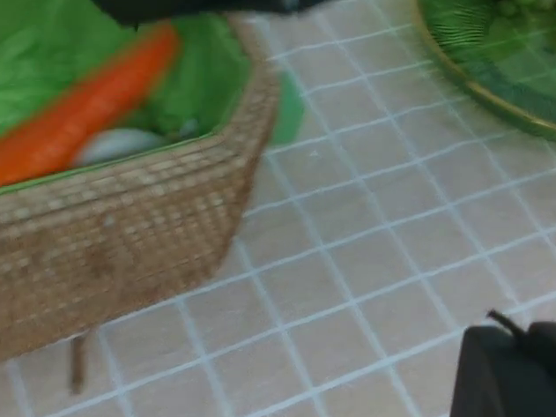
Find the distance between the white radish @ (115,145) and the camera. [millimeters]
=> 433 mm.
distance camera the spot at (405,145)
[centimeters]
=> 56.4 cm.
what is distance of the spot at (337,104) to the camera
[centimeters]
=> 57.3 cm.
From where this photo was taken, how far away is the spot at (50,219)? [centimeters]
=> 33.6 cm.
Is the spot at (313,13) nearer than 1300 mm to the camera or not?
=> Yes.
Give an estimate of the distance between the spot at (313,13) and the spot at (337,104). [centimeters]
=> 9.5 cm.
